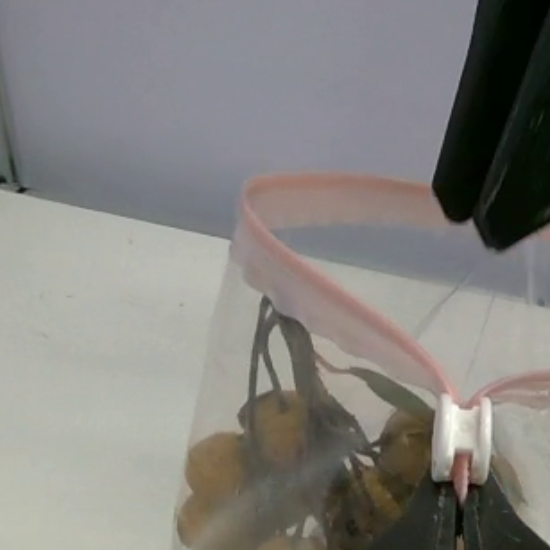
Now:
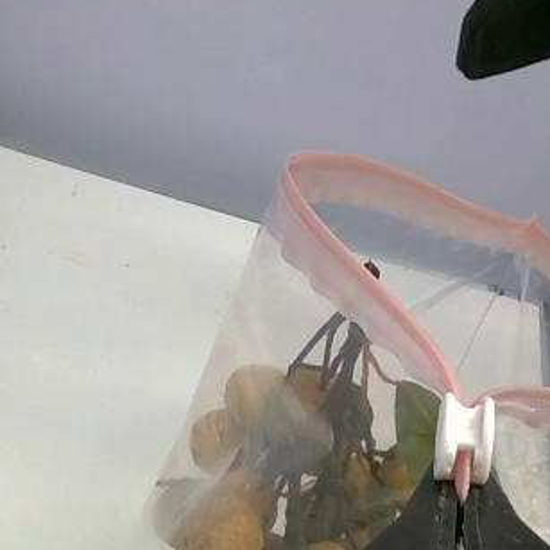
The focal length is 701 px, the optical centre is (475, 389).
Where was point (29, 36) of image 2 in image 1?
[85, 101]
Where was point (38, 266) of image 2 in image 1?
[101, 311]
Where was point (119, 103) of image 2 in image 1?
[168, 153]
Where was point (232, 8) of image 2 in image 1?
[265, 54]
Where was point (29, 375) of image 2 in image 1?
[96, 413]
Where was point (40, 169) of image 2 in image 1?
[100, 221]
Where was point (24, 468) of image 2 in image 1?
[94, 500]
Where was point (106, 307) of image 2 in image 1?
[164, 345]
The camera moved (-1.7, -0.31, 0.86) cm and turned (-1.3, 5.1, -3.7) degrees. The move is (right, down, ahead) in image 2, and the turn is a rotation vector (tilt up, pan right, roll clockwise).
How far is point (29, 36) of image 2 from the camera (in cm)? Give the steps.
Same point in image 1: (85, 101)
Lens distortion: too large to triangulate
Estimated depth ≈ 70.5 cm
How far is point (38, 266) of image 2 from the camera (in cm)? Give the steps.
Same point in image 1: (101, 311)
Lens distortion: too large to triangulate
Estimated depth ≈ 58.4 cm
